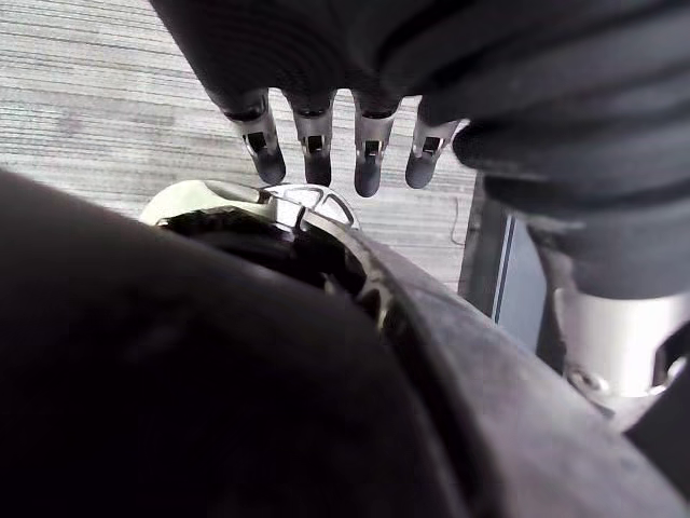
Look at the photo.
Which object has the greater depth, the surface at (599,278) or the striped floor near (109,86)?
The striped floor near (109,86), I'd say.

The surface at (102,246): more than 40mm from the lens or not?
yes

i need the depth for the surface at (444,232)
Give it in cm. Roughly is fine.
About 70cm.

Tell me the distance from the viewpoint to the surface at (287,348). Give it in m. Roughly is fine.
Estimated at 0.07m.

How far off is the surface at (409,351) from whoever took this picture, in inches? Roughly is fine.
The surface at (409,351) sits about 3in away.

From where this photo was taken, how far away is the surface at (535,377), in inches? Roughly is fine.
Depth: 3in.

